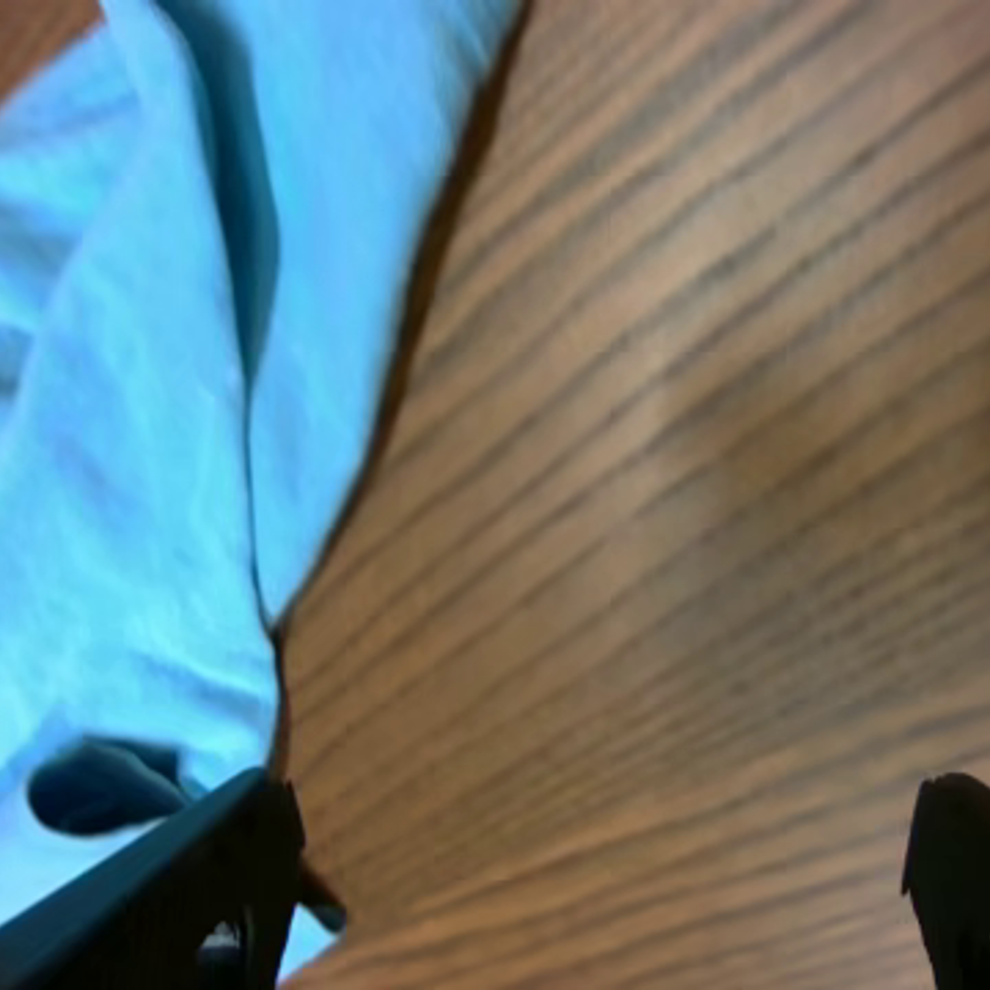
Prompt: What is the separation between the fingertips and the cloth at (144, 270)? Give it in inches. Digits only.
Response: 6.3

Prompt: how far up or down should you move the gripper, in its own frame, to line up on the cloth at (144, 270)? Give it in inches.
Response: up: 1.4

